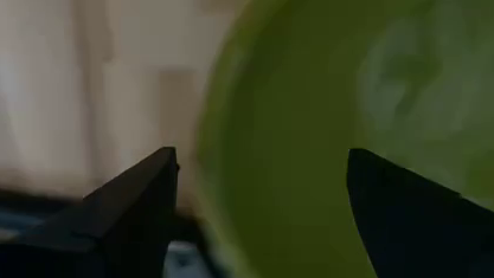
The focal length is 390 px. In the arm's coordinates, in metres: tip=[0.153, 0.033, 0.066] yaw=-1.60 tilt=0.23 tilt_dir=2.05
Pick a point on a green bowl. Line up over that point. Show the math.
Green bowl: pixel (462, 95)
Where the gripper would land: (294, 66)
Error right in the picture ≈ 0.074 m
Error up in the picture ≈ -0.006 m
Picture right, in the arm's axes = (cos(yaw), sin(yaw)) = (cos(-1.60), sin(-1.60)) = (-0.029, -1.000)
Picture up, in the arm's axes = (-sin(yaw), cos(yaw)) = (1.000, -0.029)
Move = error right · picture right + error up · picture up = 0.074 · (-0.029, -1.000) + (-0.006) · (1.000, -0.029) = (-0.008, -0.074) m
New position = tip + move = (0.153, 0.033) + (-0.008, -0.074) = (0.145, -0.041) m
Length of the move = √((-0.008)² + (-0.074)²) = 0.074 m
Lined up before moving (within 0.02 m)? 0.074 ≥ 0.02, so no
